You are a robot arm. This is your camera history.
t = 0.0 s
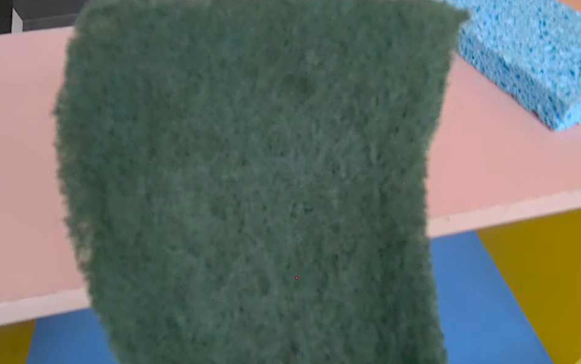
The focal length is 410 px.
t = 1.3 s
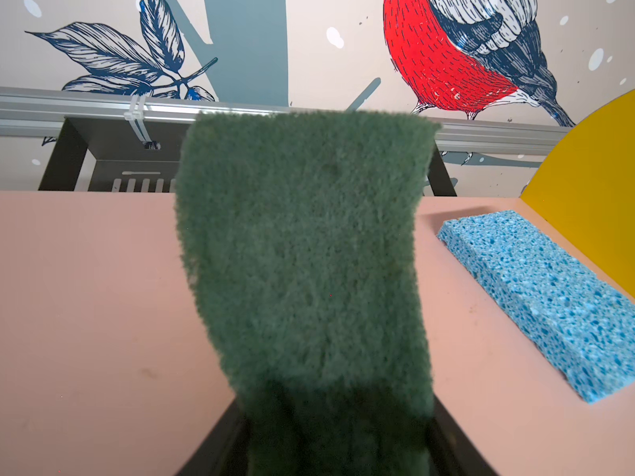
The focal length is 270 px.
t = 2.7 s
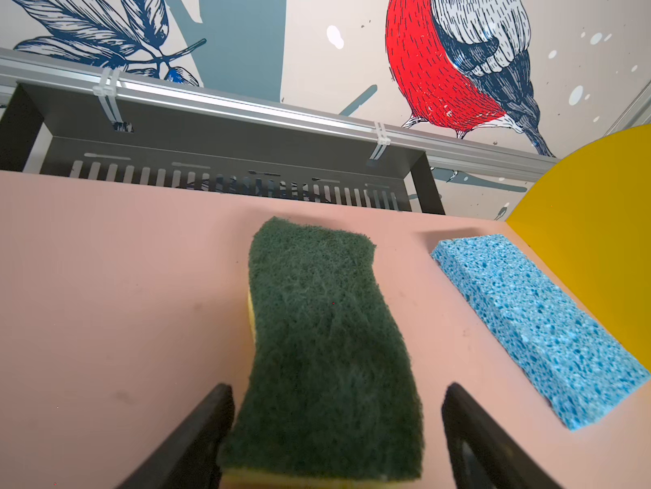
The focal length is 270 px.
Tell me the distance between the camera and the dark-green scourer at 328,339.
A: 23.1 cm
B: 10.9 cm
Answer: B
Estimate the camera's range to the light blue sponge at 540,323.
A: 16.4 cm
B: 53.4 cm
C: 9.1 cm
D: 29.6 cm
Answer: A
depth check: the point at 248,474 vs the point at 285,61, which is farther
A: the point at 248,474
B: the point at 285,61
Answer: B
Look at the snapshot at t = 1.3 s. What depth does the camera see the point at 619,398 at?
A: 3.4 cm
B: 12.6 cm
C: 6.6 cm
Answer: B
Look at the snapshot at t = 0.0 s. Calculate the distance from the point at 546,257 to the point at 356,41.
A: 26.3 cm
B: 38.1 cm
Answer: B
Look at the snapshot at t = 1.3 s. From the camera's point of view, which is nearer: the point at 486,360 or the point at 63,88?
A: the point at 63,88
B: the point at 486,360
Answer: B
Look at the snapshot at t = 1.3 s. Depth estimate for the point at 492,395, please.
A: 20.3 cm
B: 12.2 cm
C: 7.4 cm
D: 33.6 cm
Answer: B
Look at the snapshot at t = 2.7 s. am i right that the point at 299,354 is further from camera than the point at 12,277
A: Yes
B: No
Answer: B
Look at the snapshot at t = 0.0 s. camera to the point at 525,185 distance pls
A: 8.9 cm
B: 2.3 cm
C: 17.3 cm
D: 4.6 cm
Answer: C
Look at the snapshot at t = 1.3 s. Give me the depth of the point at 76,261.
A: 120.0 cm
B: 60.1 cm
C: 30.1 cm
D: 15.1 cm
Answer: D
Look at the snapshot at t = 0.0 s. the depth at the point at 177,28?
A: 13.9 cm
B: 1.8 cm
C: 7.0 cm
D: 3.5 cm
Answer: C
